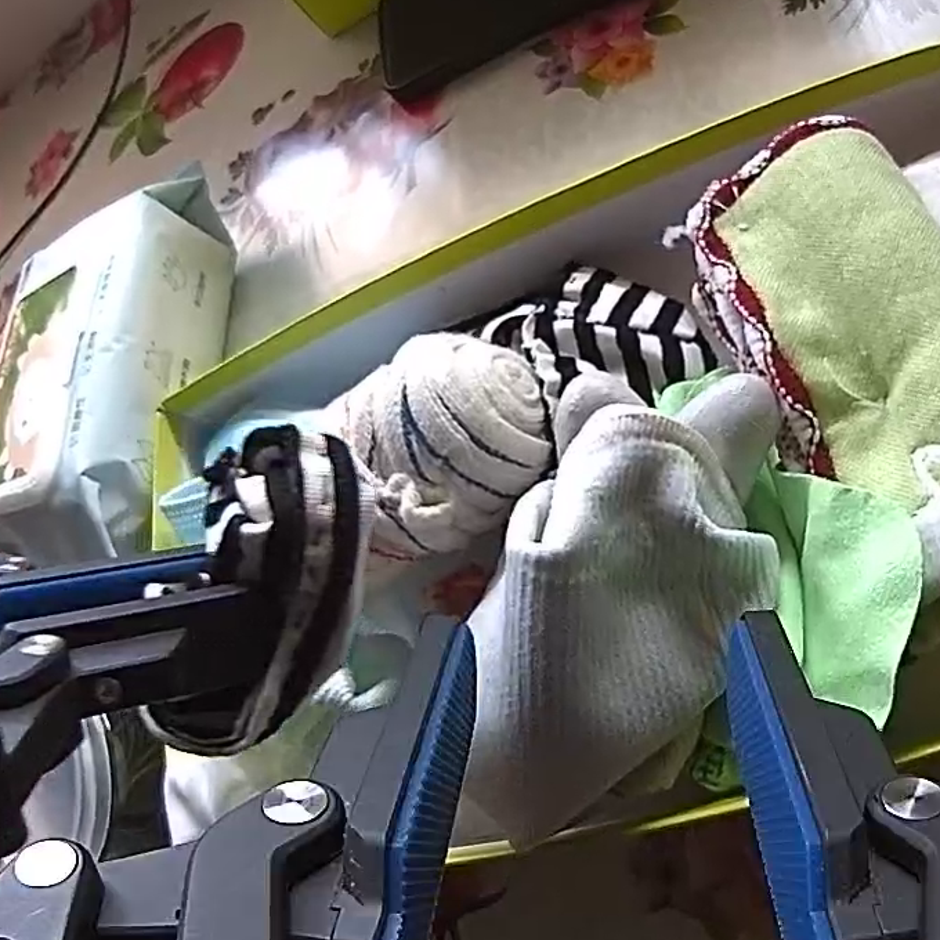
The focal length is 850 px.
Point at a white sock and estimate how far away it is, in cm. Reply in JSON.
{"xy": [631, 574], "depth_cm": 14.8}
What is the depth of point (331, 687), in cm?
18.6
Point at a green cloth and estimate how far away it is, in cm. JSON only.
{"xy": [845, 542], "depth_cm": 15.3}
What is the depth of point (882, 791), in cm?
8.0
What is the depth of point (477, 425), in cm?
17.6
